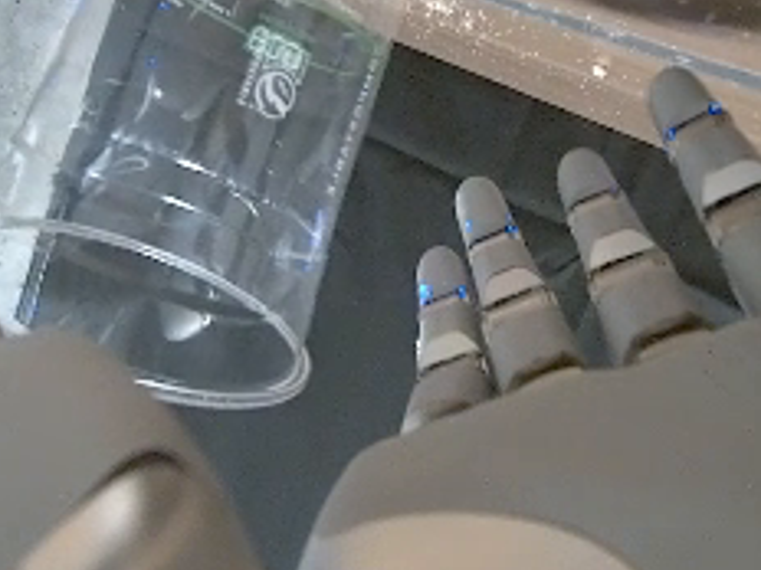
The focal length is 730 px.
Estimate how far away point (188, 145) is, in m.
0.156
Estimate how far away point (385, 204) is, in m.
0.662
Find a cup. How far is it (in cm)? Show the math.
Position in the image: (165, 191)
Edge pixels: (77, 9), (358, 143)
Size in the image = √((358 - 77)² + (143 - 9)²) = 311 px
Actual size ≈ 6.9 cm
Depth = focal length × actual size / size in the image = 730 × 6.9 / 311 = 16.2 cm
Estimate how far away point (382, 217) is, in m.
0.662
